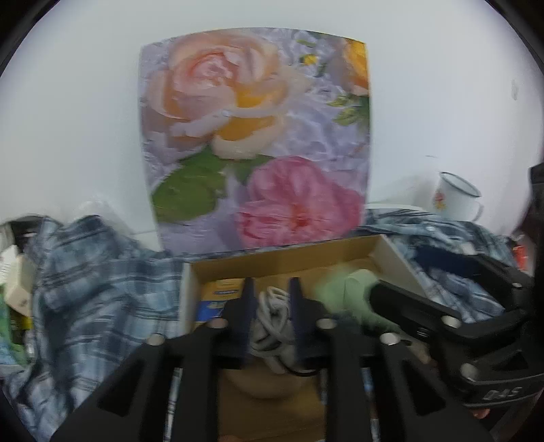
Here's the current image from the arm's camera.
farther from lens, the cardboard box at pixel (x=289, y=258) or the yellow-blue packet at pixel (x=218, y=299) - The cardboard box
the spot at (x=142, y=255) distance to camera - 9.7 inches
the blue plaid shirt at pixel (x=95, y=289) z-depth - 7.5 inches
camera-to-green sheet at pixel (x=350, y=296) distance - 7.7 inches
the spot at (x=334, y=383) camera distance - 1.9 inches
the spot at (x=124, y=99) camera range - 7.6 inches
